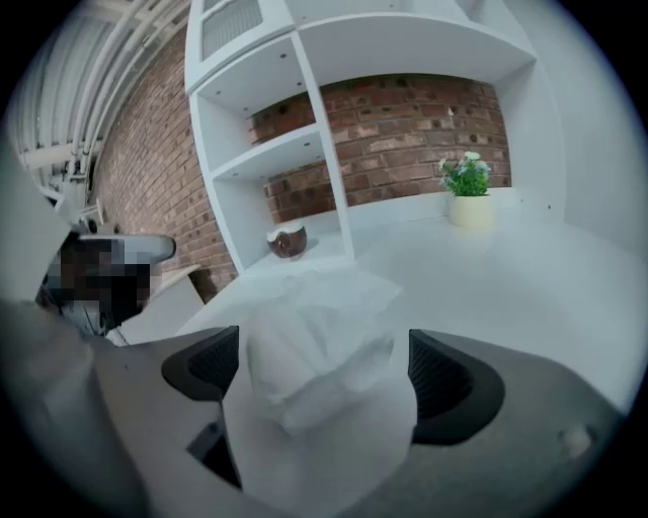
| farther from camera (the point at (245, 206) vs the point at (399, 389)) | the point at (245, 206) |
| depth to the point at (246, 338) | 15.8 cm |
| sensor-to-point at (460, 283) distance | 15.0 cm |
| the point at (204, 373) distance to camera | 4.3 cm |
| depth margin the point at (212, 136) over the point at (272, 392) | 16.7 cm |
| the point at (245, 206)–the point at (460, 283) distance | 47.8 cm |
